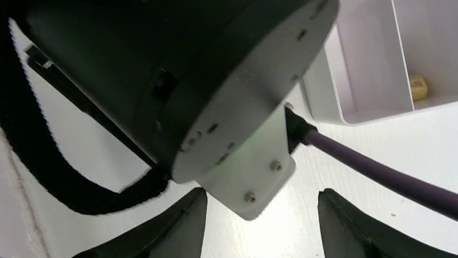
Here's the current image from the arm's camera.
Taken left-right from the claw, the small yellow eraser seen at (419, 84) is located 5.3 inches right.
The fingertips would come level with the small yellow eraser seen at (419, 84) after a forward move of 5.5 inches.
